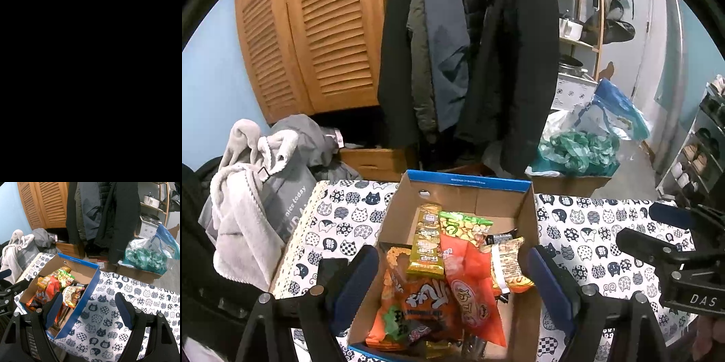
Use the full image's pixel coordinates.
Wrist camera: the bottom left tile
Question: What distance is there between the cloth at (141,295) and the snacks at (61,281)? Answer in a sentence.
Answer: The distance of the cloth at (141,295) from the snacks at (61,281) is about 0.361 m.

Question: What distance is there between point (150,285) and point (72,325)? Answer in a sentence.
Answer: The distance of point (150,285) from point (72,325) is about 0.399 m.

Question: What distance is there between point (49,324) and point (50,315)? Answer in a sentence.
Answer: The distance of point (49,324) from point (50,315) is about 0.010 m.

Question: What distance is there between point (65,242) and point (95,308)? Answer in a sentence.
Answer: The distance of point (65,242) from point (95,308) is about 0.844 m.

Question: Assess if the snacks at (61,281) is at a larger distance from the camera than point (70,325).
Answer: Yes.

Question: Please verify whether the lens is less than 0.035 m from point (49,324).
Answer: No.

